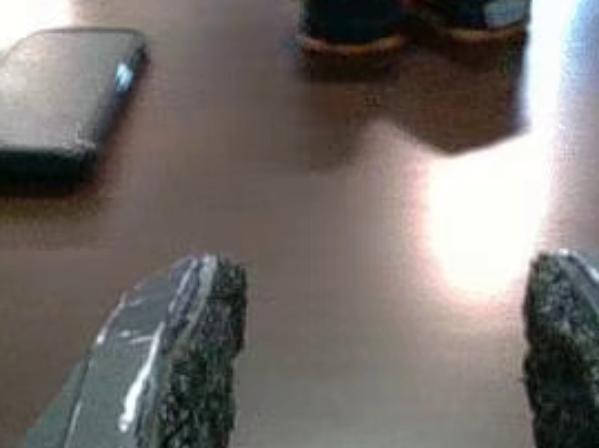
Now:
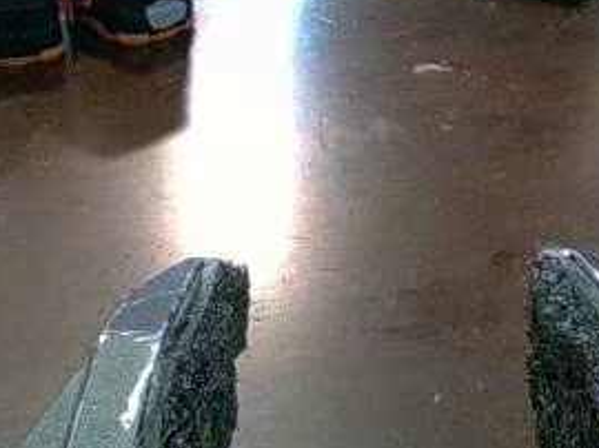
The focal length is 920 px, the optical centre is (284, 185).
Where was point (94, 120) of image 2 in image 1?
[429, 116]
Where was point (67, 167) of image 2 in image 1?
[402, 160]
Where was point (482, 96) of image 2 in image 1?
out of view
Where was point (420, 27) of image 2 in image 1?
out of view
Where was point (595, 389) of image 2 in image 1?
on the gripper
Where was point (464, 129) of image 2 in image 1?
out of view
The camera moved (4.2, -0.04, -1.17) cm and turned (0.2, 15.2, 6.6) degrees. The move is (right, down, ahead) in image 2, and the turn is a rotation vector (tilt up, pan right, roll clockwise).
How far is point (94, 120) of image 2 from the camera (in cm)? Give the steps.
Same point in image 1: (429, 116)
Lens distortion: small
With the camera's turn undone = (429, 116) rotated by (-0.2, -15.2, -6.6) degrees = (175, 118)
Shift in x = 175 − 94 = 81 px
Pixels from centre = 175 − 284 = -109 px
Depth = (focal length × move right − pixels from centre × move ahead) / shift = (920 × 4.2 − (-109) × (-1.17)) / 81 = (3864 − 127.53) / 81 = 3736.47 / 81 = 46.1 cm
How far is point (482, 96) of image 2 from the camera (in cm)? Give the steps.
Same point in image 1: out of view, so can't triangulate
Estimated depth ≈ 48.7 cm
